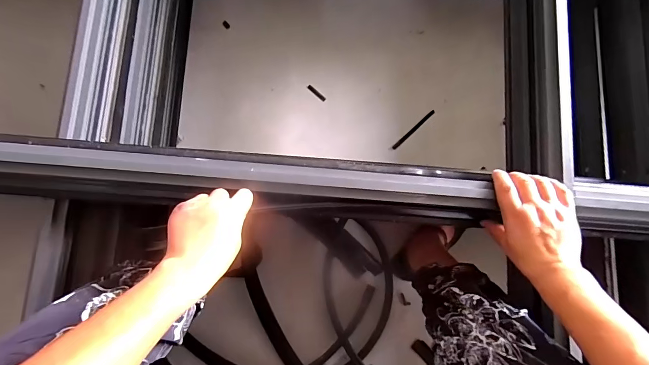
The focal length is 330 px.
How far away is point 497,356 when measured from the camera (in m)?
0.362

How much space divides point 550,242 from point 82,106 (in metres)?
0.675

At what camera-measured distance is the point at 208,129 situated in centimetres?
82.3

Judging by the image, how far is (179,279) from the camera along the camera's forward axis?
32.0 centimetres

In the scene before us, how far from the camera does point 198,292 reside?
33.1 cm

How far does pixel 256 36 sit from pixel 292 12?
11.5 centimetres

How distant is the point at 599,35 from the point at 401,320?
812 millimetres

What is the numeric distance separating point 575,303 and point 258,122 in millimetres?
720

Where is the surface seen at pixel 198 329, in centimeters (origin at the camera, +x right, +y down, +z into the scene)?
(-26.6, 31.1, 70.4)

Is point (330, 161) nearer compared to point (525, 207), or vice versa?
point (525, 207)

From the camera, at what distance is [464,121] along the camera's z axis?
0.843 metres

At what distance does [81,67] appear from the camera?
50.6 centimetres

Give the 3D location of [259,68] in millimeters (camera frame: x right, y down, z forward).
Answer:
(-167, -293, 861)

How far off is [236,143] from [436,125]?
51.0cm

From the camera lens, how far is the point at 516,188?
430mm

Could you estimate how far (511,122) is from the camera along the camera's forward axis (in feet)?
1.761

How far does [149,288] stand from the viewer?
30.8 cm

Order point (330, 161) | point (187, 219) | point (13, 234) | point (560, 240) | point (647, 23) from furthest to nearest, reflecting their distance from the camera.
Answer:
point (13, 234), point (647, 23), point (330, 161), point (560, 240), point (187, 219)

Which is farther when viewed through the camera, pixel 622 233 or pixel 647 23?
pixel 647 23

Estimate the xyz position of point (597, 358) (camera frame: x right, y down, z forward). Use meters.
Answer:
(0.258, 0.166, 0.315)

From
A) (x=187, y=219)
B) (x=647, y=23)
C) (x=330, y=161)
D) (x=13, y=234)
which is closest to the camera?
(x=187, y=219)

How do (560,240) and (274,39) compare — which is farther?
(274,39)

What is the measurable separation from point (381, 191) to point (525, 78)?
0.312 metres
